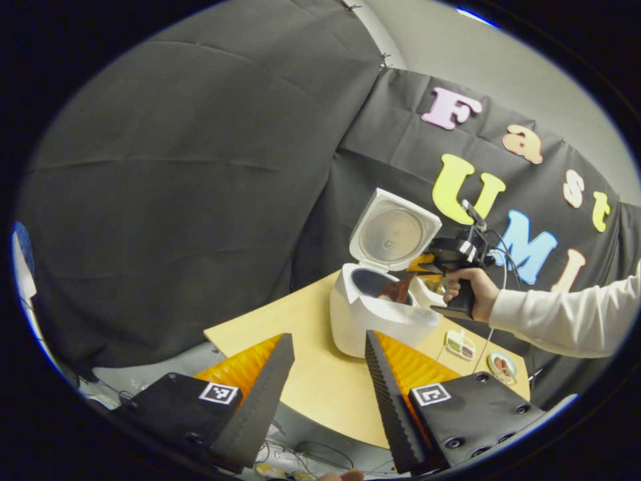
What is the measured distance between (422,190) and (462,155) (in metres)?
0.319

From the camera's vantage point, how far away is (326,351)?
19.14 inches

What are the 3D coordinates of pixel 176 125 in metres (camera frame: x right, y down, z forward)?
(-0.413, -0.372, 0.412)

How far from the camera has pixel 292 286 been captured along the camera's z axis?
1308mm

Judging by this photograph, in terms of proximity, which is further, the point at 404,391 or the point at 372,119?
the point at 372,119

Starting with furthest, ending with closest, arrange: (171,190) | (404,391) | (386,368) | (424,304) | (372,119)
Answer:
(372,119)
(424,304)
(171,190)
(386,368)
(404,391)

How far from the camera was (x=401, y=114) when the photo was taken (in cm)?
91.5

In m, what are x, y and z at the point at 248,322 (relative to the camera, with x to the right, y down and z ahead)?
(-0.184, 0.233, 0.482)

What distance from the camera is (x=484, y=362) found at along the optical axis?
1.839ft

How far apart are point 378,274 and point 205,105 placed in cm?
83.3

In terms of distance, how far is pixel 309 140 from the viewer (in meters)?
0.853

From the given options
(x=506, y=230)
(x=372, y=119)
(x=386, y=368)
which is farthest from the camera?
(x=372, y=119)

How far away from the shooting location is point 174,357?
75.0 cm

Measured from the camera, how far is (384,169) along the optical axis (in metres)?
0.988

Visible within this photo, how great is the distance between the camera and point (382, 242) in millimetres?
663

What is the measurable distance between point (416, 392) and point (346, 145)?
1.186 metres

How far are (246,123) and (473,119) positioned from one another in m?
1.119

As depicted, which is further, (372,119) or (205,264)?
(372,119)

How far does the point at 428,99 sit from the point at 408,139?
1.179ft

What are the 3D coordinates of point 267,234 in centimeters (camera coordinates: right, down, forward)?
(-24.0, -3.3, 94.0)

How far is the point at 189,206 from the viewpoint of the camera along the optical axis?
23.27 inches

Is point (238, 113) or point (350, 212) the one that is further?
point (350, 212)

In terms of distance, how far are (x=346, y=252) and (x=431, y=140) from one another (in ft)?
2.707
